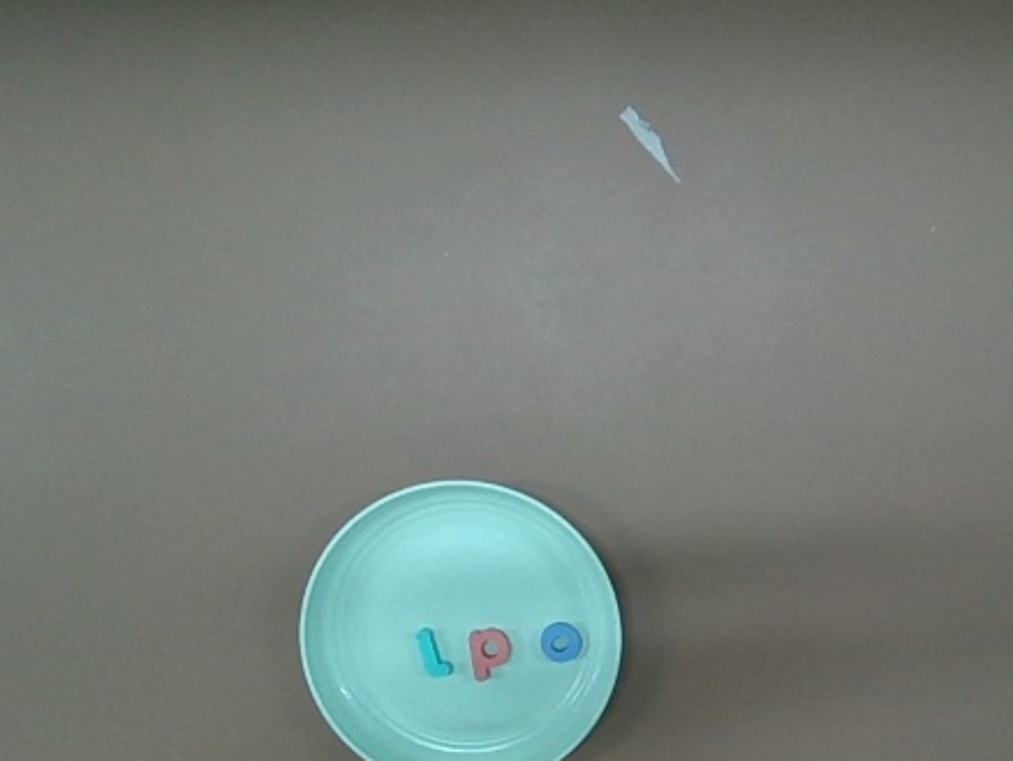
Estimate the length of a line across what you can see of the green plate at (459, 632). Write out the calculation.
Physical span ≈ 19.7 cm
Opposite edges: (301, 636), (620, 636)
Span in pixels = 620 − 301 = 319 px
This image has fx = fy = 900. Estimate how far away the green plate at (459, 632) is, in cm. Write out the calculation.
Distance from the camera = focal length × physical span / span in pixels = 900 × 19.7 / 319 = 55.6 cm
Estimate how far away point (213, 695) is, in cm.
57.8
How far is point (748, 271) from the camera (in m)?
0.555
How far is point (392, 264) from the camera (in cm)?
55.0
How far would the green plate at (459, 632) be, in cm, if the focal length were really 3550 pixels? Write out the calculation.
Distance from the camera = focal length × physical span / span in pixels = 3550 × 19.7 / 319 = 219.2 cm
